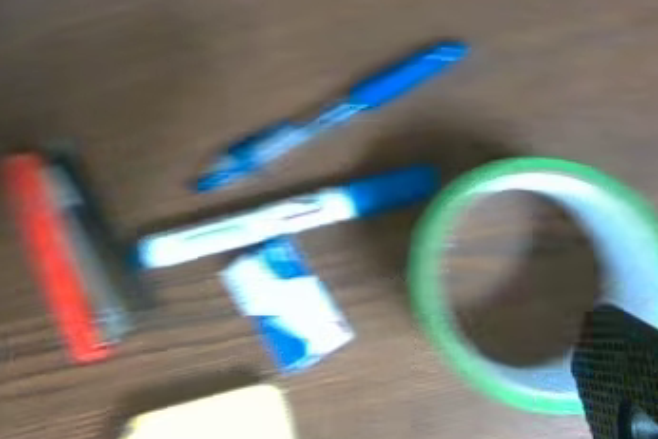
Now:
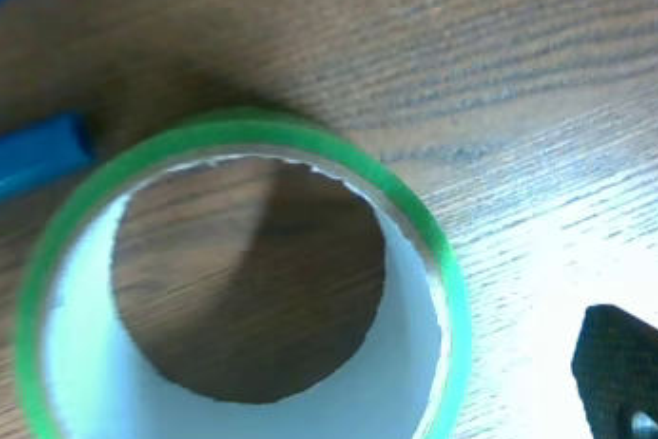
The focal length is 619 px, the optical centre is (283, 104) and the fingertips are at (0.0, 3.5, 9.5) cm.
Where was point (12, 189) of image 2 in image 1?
[386, 203]
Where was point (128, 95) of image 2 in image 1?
[455, 159]
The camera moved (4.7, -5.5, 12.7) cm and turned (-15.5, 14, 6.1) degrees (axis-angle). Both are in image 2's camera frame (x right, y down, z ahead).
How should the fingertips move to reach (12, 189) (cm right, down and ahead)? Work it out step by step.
Match in image 1: (386, 203)
Lens distortion: small
With the camera's turn undone = (386, 203) rotated by (15.5, -14, -6.1) degrees = (234, 30)
Disparity in x = 234 − 12 = 222 px
Pixels from centre = 234 − 283 = -49 px
Depth = (focal length × move right − pixels from centre × move ahead) / disparity = (619 × 4.7 − (-49) × 12.7) / 222 = (2909.3 − (-622.3)) / 222 = 3531.6 / 222 = 15.9 cm
Right of the camera = (x − centre x) × depth / focal length = (12 − 283) × 15.9 / 619 = -7.0 cm
Down from the camera = (y − centre y) × depth / focal length = (189 − 104) × 15.9 / 619 = 2.2 cm
From the fingertips = (right, down, depth) − fingertips = (-7.0, 2.2, 15.9) − (0.0, 3.5, 9.5) = (-7.0, -1.3, 6.4) cm
Between the fingers? no
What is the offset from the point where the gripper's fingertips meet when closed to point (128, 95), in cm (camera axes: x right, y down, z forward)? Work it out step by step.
Match in image 1: (455, 159)
Lens distortion: small
With the camera's turn undone = (455, 159) rotated by (15.5, -14, -6.1) degrees = (296, -20)
Disparity in x = 296 − 128 = 168 px
Pixels from centre = 296 − 283 = 13 px
Depth = (focal length × move right − pixels from centre × move ahead) / disparity = (619 × 4.7 − 13 × 12.7) / 168 = (2909.3 − 165.1) / 168 = 2744.2 / 168 = 16.3 cm
Right of the camera = (x − centre x) × depth / focal length = (128 − 283) × 16.3 / 619 = -4.1 cm
Down from the camera = (y − centre y) × depth / focal length = (95 − 104) × 16.3 / 619 = -0.2 cm
From the fingertips = (right, down, depth) − fingertips = (-4.1, -0.2, 16.3) − (0.0, 3.5, 9.5) = (-4.1, -3.7, 6.8) cm
Between the fingers? no
